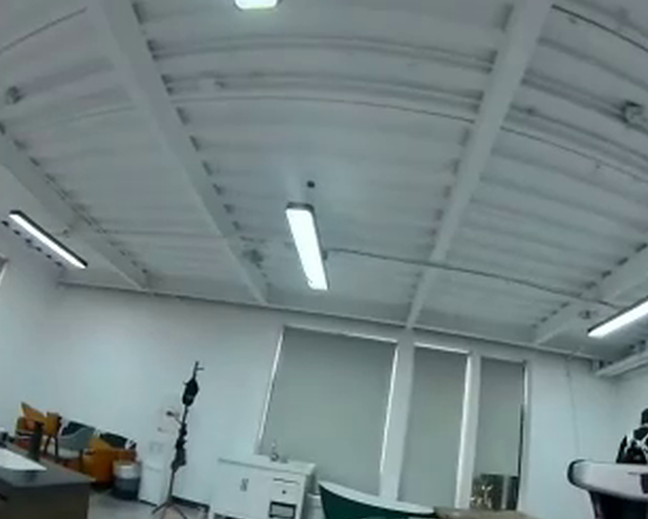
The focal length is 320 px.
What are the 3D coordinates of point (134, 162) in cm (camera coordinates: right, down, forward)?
(-157.0, -86.5, 268.7)

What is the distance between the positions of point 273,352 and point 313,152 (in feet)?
9.197

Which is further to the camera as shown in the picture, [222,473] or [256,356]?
[256,356]

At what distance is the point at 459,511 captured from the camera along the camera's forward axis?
2.249 meters

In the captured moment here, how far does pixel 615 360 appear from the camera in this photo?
3.199 m

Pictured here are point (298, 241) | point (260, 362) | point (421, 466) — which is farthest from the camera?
point (260, 362)

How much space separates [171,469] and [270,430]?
132.3 cm

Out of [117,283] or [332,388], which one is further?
[117,283]

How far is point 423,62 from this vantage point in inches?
63.50

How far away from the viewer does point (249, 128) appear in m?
2.242

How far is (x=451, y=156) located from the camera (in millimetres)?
2052

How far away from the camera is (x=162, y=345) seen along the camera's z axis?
4.342 m

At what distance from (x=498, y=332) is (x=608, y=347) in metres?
1.698

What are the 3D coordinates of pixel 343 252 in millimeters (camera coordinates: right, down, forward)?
(174, -73, 3062)

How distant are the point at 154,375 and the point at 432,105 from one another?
4452mm

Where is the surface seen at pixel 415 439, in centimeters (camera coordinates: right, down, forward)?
(111.2, 222.0, 347.4)

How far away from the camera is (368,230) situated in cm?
291.7

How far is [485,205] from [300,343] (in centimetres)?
296.3

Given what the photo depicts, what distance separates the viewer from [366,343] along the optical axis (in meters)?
4.228

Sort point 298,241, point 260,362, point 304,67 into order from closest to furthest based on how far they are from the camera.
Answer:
point 304,67 < point 298,241 < point 260,362

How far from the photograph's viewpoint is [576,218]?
2068mm

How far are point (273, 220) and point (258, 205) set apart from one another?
21.8 cm

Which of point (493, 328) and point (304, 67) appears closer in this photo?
point (304, 67)
